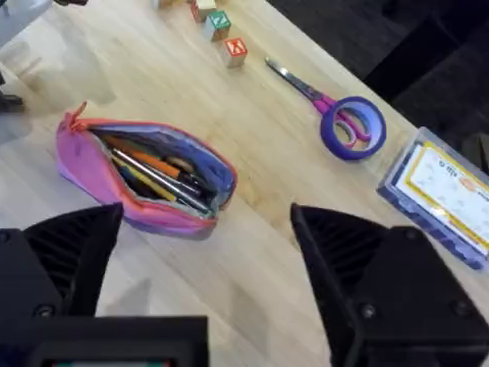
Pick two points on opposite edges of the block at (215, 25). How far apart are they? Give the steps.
True size ~ 4.2 cm
Endpoints: (204, 25), (230, 25)
Size in the image = 230 - 204 = 26 px
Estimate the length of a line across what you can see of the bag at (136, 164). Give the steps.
True size ~ 21.2 cm
Endpoints: (61, 121), (218, 212)
Size in the image = sqrt((218 - 61)**2 + (212 - 121)**2) = 181 px
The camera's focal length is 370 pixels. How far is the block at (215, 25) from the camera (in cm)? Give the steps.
Depth = focal length * true size / size in the image = 370 * 4.2 / 26 = 59.8 cm
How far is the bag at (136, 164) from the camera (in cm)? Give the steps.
Depth = focal length * true size / size in the image = 370 * 21.2 / 181 = 43.3 cm
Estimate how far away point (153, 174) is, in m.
0.469
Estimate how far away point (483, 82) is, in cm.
198.1
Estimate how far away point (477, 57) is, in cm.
203.5
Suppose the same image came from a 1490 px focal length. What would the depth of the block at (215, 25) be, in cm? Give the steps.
Depth = focal length * true size / size in the image = 1490 * 4.2 / 26 = 240.7 cm
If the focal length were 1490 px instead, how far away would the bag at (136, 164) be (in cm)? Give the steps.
Depth = focal length * true size / size in the image = 1490 * 21.2 / 181 = 174.5 cm
